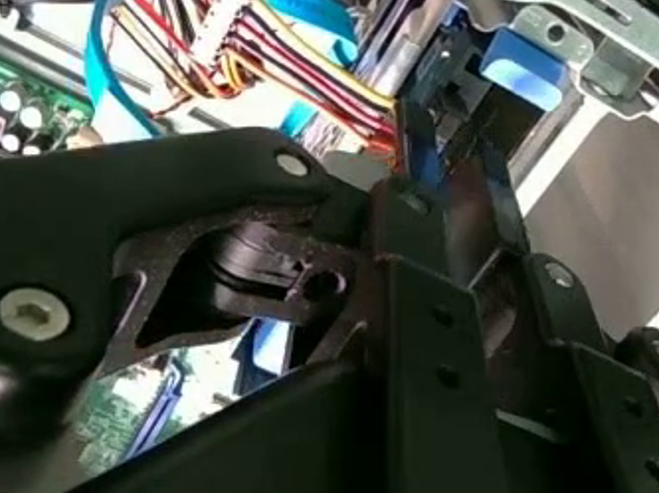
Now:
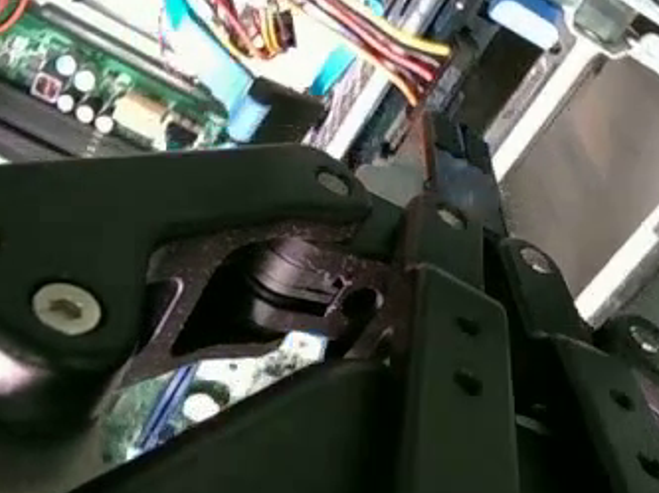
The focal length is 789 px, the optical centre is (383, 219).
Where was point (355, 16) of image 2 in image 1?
[320, 75]
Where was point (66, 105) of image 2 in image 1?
[11, 145]
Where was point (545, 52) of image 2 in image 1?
[546, 113]
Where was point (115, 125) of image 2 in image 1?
hidden
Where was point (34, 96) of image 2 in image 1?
out of view
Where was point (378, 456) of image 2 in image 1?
on the gripper
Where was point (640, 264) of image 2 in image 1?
out of view
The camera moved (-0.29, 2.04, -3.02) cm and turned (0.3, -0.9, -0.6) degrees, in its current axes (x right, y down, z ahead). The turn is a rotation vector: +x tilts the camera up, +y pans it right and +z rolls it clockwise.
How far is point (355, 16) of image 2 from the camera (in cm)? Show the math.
Match in image 1: (320, 75)
Lens distortion: small
Without the rotation = (320, 75) rotated by (-0.3, 0.9, 0.6) degrees = (334, 79)
Parallax in y = 79 - 16 = 63 px
Pixels from centre = 79 - 219 = -140 px
Depth = (focal length * move down - pixels from centre * move ahead) / parallax = (789 * 2.04 - (-140) * (-3.02)) / 63 = (1609.56 - 422.8) / 63 = 1186.76 / 63 = 18.8 cm
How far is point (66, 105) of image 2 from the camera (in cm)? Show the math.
Match in image 1: (11, 145)
Lens distortion: small
Without the rotation = (11, 145) rotated by (-0.3, 0.9, 0.6) degrees = (27, 146)
Parallax in y = 146 - 105 = 41 px
Pixels from centre = 146 - 219 = -73 px
Depth = (focal length * move down - pixels from centre * move ahead) / parallax = (789 * 2.04 - (-73) * (-3.02)) / 41 = (1609.56 - 220.46) / 41 = 1389.1 / 41 = 33.9 cm
